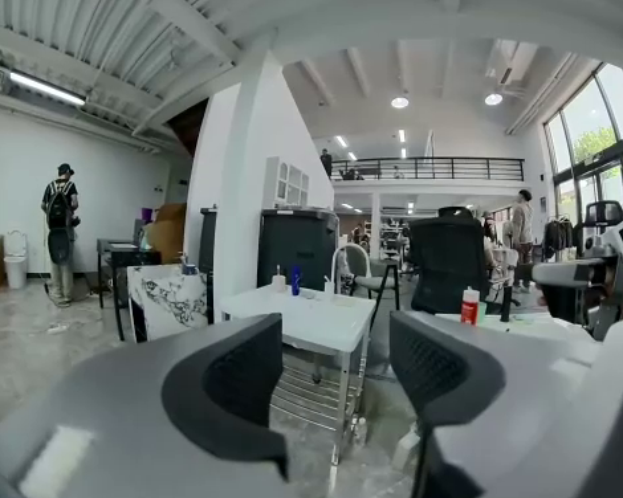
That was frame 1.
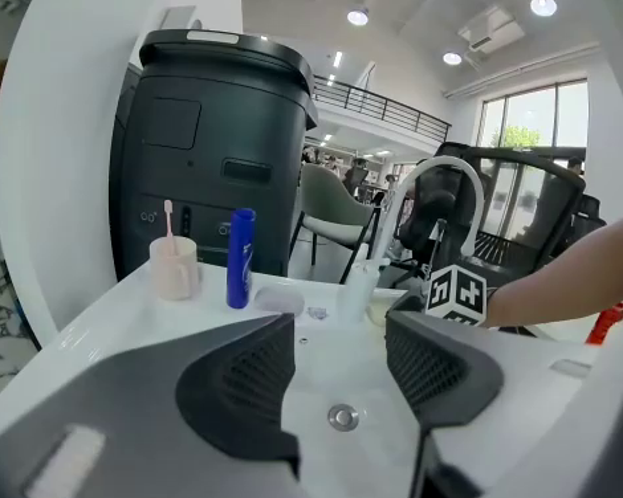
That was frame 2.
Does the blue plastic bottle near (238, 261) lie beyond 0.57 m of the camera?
no
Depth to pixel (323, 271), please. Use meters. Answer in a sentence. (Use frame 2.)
The depth of pixel (323, 271) is 1.65 m.
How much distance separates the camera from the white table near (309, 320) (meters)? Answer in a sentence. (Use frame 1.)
Relative to the camera, the white table near (309, 320) sits at a depth of 0.88 m.
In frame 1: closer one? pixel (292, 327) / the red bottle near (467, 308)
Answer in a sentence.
Checking pixel (292, 327) against the red bottle near (467, 308), the one with less depth is the red bottle near (467, 308).
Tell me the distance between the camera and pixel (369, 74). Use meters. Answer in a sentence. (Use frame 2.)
The distance between the lens and pixel (369, 74) is 4.35 m.
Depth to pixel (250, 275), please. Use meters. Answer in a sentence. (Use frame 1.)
The distance from the camera to pixel (250, 275) comes out to 1.50 m.
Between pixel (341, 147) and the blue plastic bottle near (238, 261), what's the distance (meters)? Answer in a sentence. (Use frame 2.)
The Euclidean distance from pixel (341, 147) to the blue plastic bottle near (238, 261) measures 6.50 m.
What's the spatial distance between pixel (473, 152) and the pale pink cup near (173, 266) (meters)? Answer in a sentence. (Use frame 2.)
Pixel (473, 152) and the pale pink cup near (173, 266) sit about 0.92 m from each other.
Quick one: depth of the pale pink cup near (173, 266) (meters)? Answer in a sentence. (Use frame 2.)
The depth at the pale pink cup near (173, 266) is 0.33 m.
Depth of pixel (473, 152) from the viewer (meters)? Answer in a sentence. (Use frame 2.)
Looking through the camera, pixel (473, 152) is about 0.52 m away.
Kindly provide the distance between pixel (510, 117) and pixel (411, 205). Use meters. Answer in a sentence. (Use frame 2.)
Going straight from pixel (510, 117) to pixel (411, 205) covers 6.20 m.
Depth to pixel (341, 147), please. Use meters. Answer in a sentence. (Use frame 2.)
Seen from the camera, pixel (341, 147) lies at a depth of 5.84 m.
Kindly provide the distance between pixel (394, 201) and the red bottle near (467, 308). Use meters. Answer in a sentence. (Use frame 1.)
The 3D distance between pixel (394, 201) and the red bottle near (467, 308) comes to 6.39 m.
